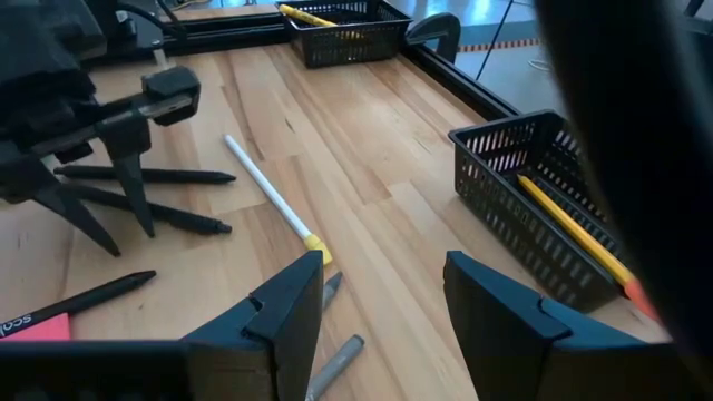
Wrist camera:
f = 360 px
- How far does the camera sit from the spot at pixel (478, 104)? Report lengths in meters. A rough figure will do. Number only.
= 0.40
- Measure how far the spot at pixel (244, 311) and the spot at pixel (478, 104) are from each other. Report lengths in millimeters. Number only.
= 392
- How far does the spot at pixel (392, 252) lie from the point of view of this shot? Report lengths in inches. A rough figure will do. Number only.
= 10
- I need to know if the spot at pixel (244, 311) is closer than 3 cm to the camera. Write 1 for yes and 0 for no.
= 0
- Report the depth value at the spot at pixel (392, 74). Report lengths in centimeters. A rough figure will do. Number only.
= 46
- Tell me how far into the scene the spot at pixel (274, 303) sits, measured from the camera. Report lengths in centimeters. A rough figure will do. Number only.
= 7
